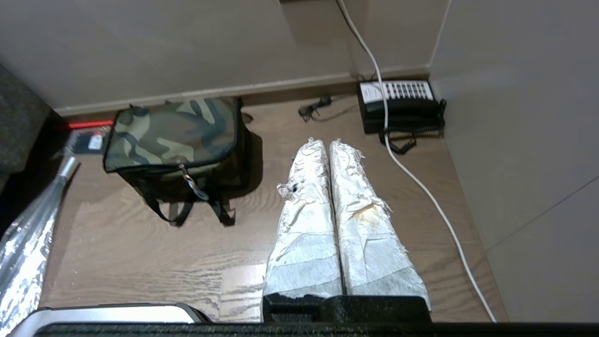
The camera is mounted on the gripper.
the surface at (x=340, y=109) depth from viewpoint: 92 cm
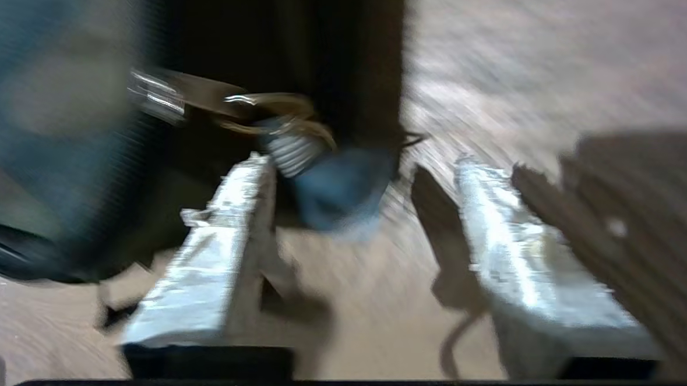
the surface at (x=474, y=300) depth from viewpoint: 23 cm
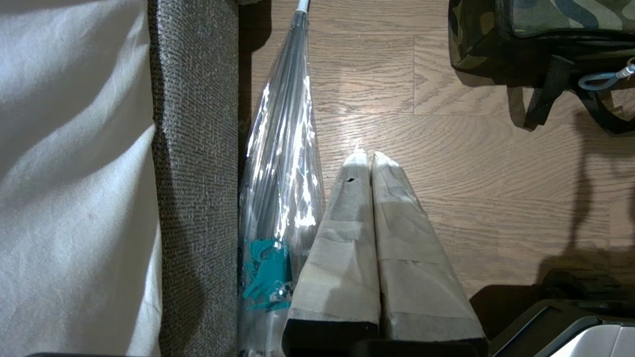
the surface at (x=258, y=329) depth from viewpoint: 51 cm
